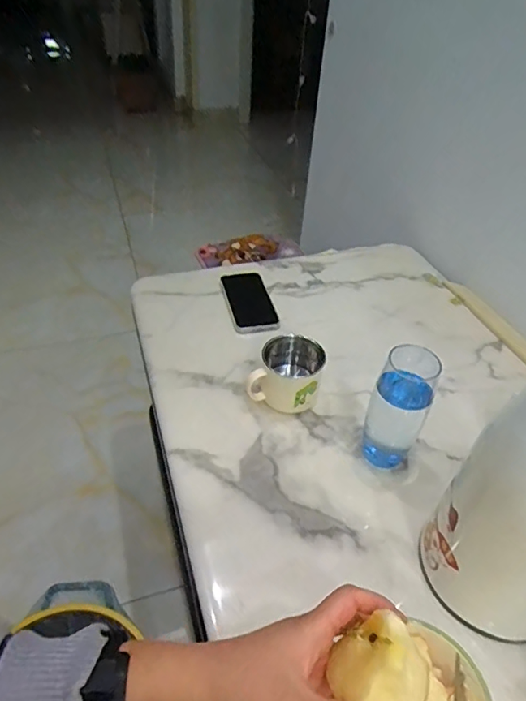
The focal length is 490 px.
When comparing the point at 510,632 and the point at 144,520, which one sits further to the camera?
the point at 144,520

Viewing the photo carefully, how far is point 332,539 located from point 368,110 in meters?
1.199

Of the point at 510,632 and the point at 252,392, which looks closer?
the point at 510,632

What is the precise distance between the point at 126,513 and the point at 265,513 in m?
0.590

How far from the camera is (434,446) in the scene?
630 mm

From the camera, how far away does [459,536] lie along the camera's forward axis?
0.439 meters

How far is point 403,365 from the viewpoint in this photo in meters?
0.519

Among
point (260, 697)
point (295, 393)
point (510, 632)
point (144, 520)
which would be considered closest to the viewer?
point (260, 697)

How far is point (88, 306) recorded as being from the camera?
1.534 metres

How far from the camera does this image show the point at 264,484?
22.55 inches

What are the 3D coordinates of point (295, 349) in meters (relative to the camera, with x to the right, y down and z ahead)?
(0.044, -0.002, 0.656)

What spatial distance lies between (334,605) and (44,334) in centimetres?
136.2

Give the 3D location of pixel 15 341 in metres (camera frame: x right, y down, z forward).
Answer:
(-0.735, -0.028, 1.445)

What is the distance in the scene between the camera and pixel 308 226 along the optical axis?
1554 millimetres

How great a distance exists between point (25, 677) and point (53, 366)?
1201mm

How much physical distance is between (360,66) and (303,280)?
2.446 ft

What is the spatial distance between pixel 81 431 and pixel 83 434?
12mm

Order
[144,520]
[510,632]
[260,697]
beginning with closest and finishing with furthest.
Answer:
[260,697] → [510,632] → [144,520]

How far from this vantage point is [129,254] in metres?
1.831

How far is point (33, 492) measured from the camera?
108.2cm

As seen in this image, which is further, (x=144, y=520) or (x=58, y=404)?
(x=58, y=404)

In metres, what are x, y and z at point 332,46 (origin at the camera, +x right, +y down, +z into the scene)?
(0.181, -0.792, 1.267)

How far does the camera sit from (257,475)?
1.909 ft
